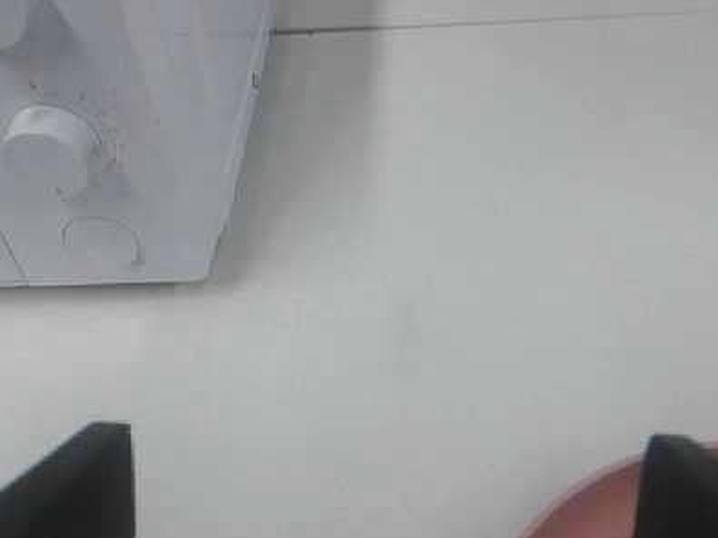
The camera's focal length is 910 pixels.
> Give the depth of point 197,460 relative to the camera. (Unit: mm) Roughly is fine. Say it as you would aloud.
four hundred eight millimetres
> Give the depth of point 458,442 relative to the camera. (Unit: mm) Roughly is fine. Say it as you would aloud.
three hundred ninety-two millimetres
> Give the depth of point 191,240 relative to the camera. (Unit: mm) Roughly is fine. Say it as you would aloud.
four hundred thirty-two millimetres
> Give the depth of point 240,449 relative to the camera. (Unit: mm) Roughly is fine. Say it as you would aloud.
four hundred eight millimetres
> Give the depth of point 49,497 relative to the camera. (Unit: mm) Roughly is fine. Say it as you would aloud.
ninety-nine millimetres
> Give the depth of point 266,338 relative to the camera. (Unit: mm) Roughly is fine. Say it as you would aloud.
four hundred fifty millimetres
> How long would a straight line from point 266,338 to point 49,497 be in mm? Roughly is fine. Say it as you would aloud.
three hundred fifty-one millimetres
